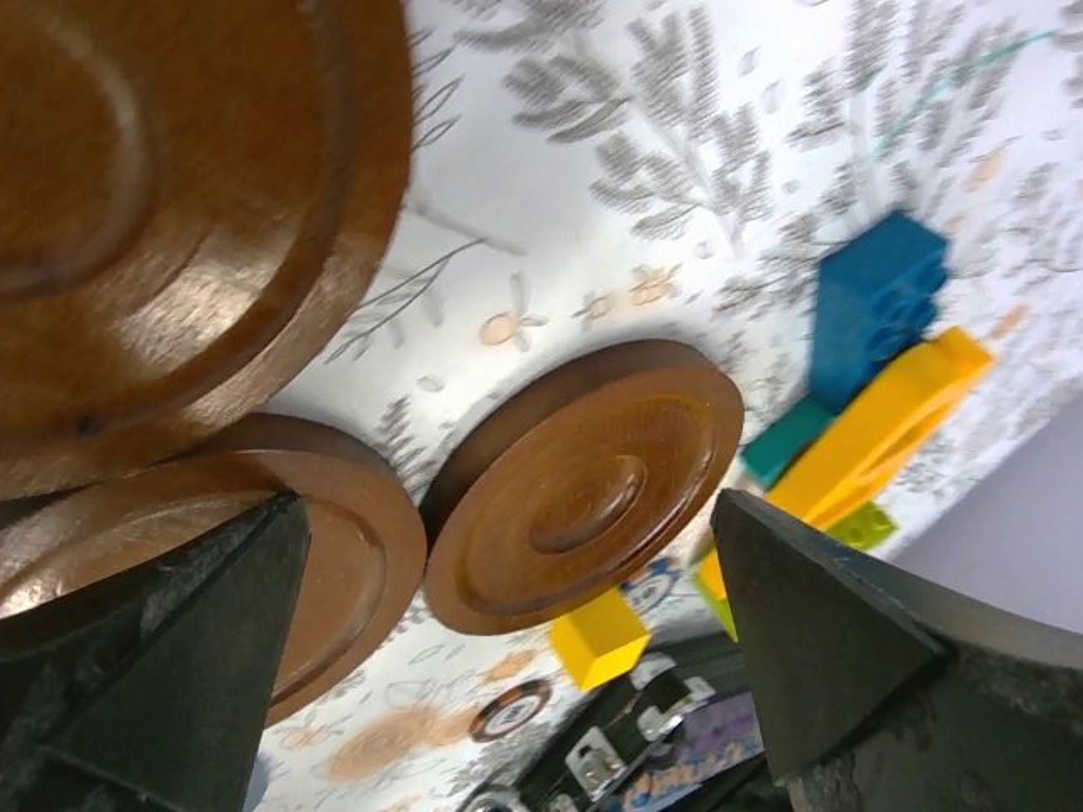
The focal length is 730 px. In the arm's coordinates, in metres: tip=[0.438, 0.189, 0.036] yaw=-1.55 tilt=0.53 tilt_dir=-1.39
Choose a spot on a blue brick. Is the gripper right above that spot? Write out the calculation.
Blue brick: at (882, 278)
Going straight down, the gripper lands at: (441, 410)
Offset right in the image ≈ 0.128 m
Offset up in the image ≈ 0.000 m
Image right, in the arm's axes = (cos(yaw), sin(yaw)) = (cos(-1.55), sin(-1.55)) = (0.021, -1.000)
Image up, in the arm's axes = (-sin(yaw), cos(yaw)) = (1.000, 0.021)
Move = offset right · image right + offset up · image up = 0.128 · (0.021, -1.000) + 0.000 · (1.000, 0.021) = (0.003, -0.128) m
Target = tip + move = (0.438, 0.189) + (0.003, -0.128) = (0.441, 0.061) m
Length of the move = √(0.003² + (-0.128)²) = 0.128 m
Lined up (within 0.02 m)? 0.128 ≥ 0.02, so no
